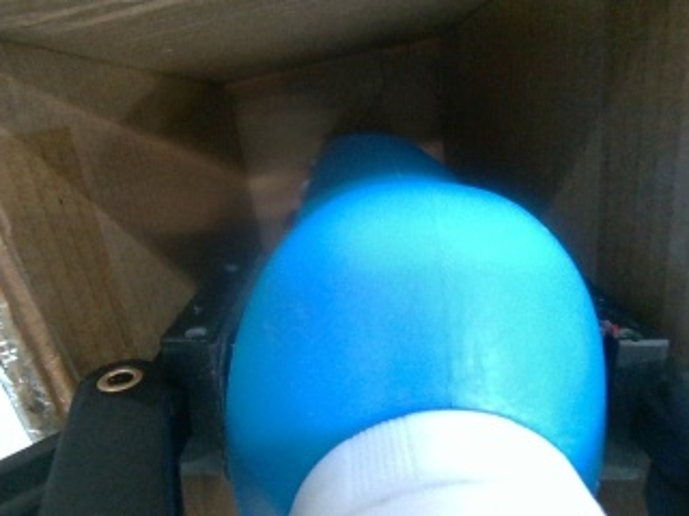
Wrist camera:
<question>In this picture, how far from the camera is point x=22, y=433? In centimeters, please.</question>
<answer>I'd say 28.7 cm.</answer>
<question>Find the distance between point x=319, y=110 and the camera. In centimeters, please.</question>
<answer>I'd estimate 21.5 cm.</answer>
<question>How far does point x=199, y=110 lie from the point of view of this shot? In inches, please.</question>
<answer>6.9 in, roughly.</answer>
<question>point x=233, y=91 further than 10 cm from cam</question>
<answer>Yes</answer>
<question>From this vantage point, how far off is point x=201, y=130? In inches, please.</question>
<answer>Estimated at 6.8 in.</answer>
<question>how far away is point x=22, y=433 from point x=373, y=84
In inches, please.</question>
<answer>Approximately 11.5 in.</answer>
